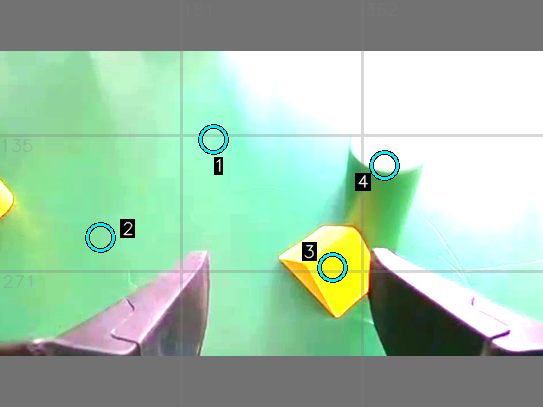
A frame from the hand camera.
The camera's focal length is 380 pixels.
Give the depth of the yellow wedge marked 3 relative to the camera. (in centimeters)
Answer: 16.8 cm
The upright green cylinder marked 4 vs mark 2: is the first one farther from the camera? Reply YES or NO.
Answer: NO
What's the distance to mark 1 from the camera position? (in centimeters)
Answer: 25.6 cm
